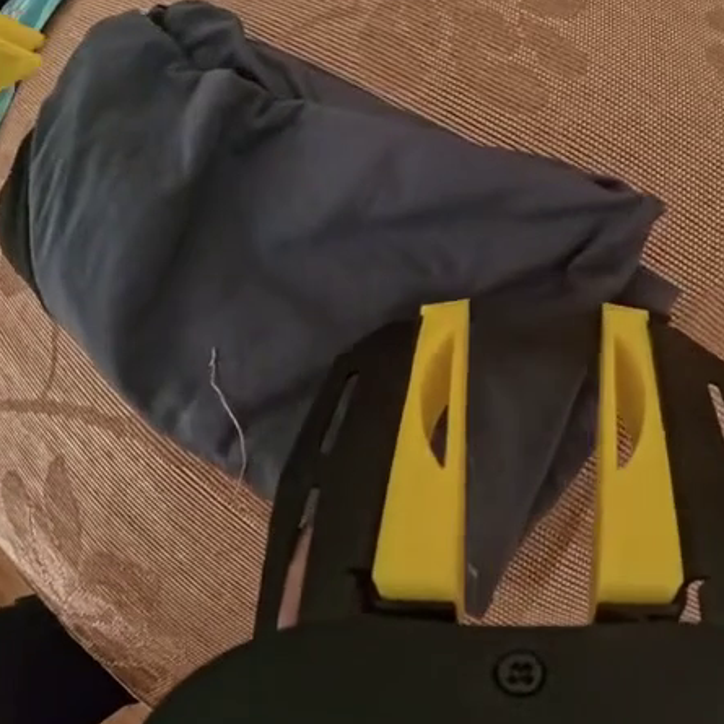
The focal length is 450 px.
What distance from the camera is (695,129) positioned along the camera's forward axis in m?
0.151

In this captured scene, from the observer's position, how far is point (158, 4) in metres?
0.250

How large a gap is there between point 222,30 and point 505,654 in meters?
0.285

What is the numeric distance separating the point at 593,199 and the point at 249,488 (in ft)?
0.667

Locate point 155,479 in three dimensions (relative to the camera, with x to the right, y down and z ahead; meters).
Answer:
(-0.115, 0.063, 0.243)

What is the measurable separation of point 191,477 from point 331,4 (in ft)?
0.853

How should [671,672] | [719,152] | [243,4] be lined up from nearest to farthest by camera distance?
[671,672] < [719,152] < [243,4]

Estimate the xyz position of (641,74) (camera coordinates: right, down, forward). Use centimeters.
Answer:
(12.4, -13.8, 15.8)

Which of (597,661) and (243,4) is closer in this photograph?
(597,661)

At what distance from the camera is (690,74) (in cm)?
15.0

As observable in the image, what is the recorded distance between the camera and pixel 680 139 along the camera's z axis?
15.4 cm

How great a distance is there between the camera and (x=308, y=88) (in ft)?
0.651

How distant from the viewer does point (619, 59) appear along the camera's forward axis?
0.162m

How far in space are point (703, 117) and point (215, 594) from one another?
13.72 inches

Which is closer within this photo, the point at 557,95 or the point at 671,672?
the point at 671,672

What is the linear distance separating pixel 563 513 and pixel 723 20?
10.55 inches

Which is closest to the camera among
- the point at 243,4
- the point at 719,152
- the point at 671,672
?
the point at 671,672

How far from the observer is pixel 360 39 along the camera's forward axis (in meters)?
0.202

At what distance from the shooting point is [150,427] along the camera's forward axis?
0.245 m

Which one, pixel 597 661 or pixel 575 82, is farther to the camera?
pixel 575 82

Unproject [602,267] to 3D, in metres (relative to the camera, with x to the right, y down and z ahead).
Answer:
(0.092, -0.037, 0.156)

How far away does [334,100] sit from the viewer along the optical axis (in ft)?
0.642

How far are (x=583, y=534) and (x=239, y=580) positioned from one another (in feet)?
0.568
